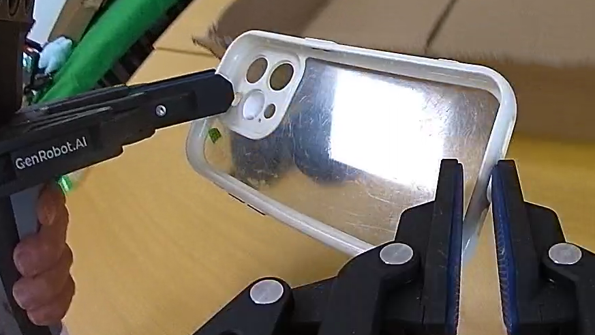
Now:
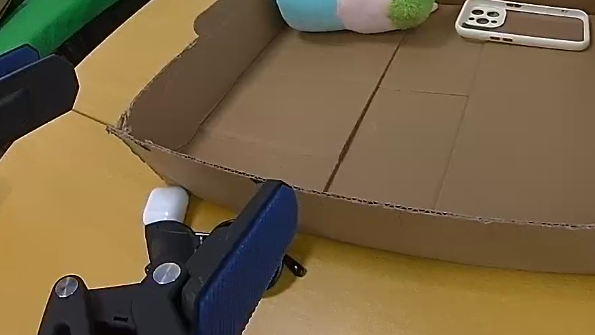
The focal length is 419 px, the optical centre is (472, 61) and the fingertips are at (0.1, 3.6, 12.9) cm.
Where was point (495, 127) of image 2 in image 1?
[591, 1]
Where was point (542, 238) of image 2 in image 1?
out of view
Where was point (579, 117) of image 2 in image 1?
out of view
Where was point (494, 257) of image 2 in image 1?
[586, 124]
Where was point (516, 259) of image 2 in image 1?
out of view
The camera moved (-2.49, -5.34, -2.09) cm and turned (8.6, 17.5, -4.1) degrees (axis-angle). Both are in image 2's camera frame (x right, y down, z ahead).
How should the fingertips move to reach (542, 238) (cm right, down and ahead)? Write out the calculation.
Match in image 1: out of view, so can't triangulate
Depth ≈ 20.7 cm
Right of the camera ≈ 3.7 cm
Down from the camera ≈ 9.4 cm
From the fingertips = (right, down, depth) - fingertips = (3.7, 9.4, 20.7) - (0.1, 3.6, 12.9) = (3.6, 5.8, 7.8) cm
If I closed now, would that point be between the fingertips? no
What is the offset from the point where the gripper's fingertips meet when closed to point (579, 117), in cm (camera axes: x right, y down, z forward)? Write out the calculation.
Match in image 1: out of view, so can't triangulate
Depth ≈ 36.2 cm
Right of the camera ≈ 9.5 cm
Down from the camera ≈ 4.9 cm
From the fingertips = (right, down, depth) - fingertips = (9.5, 4.9, 36.2) - (0.1, 3.6, 12.9) = (9.4, 1.3, 23.3) cm
If I closed now, would that point be between the fingertips? no
